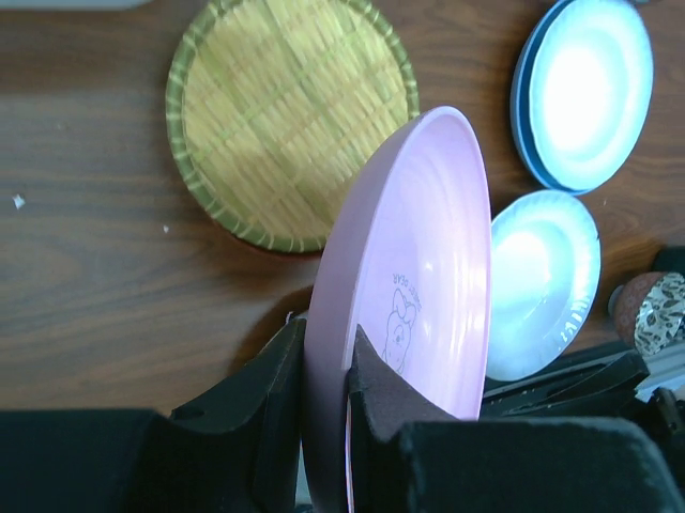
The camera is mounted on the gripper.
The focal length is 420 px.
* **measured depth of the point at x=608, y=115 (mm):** 446
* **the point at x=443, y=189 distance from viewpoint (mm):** 221
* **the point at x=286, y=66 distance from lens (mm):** 274
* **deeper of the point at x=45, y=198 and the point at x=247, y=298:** point at x=247, y=298
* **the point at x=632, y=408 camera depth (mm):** 331
